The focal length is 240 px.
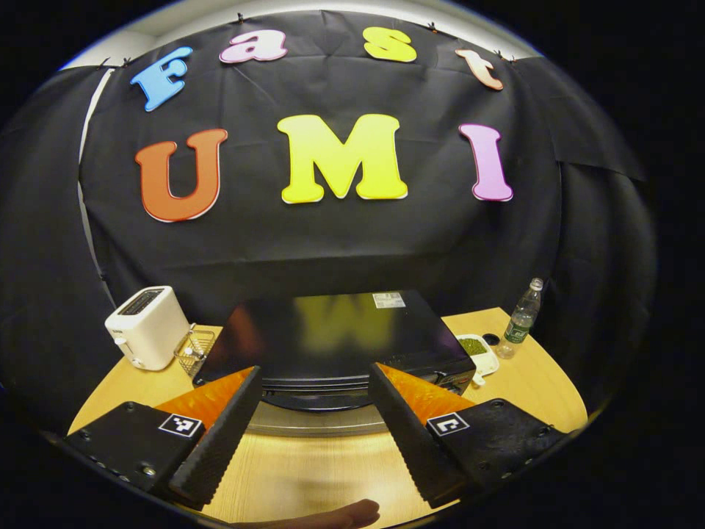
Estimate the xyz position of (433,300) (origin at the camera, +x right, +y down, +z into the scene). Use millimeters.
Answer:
(255, 125, 693)

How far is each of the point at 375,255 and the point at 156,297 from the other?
1.839 ft

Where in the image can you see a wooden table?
(321, 470)

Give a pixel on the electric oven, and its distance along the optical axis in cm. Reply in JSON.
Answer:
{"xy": [333, 339], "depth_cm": 26.9}

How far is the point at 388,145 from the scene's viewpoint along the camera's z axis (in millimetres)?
567

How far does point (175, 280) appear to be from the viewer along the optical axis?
0.55 metres

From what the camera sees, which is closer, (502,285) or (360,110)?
(360,110)

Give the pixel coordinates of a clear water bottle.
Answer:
(523,317)

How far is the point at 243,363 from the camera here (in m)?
0.22

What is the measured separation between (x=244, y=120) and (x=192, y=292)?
22.92 inches

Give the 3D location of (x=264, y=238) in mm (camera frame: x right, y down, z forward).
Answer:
(-225, -78, 574)

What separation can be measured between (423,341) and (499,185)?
0.63 meters

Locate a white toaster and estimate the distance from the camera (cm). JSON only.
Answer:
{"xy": [148, 327], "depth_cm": 32.3}

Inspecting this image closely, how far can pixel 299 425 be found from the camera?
0.796 feet

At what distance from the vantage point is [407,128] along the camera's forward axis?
0.56 metres

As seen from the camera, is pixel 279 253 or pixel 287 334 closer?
pixel 287 334

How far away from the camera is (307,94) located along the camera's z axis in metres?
0.48

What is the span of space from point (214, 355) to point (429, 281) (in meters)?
0.59

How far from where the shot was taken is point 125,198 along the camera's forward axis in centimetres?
42.8

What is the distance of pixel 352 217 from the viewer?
0.59 m

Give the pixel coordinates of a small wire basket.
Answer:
(196,351)
